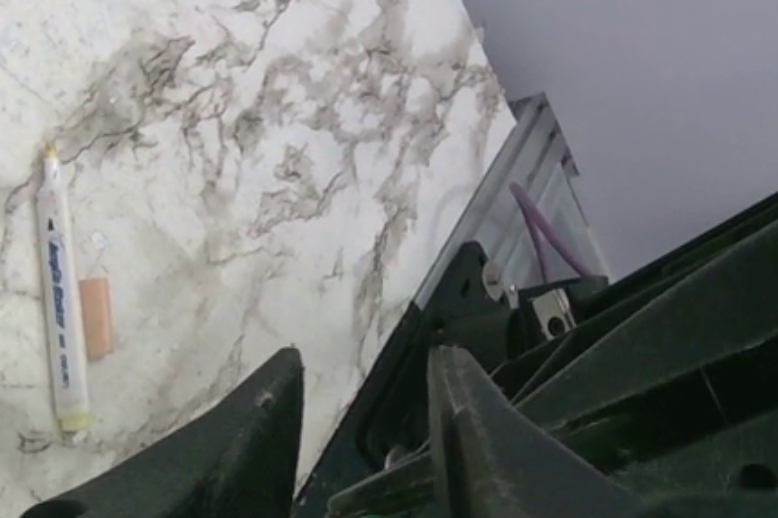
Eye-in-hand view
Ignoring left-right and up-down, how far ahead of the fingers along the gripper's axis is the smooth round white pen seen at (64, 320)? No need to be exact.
10 centimeters.
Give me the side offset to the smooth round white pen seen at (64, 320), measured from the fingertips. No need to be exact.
Left: 12 centimeters.
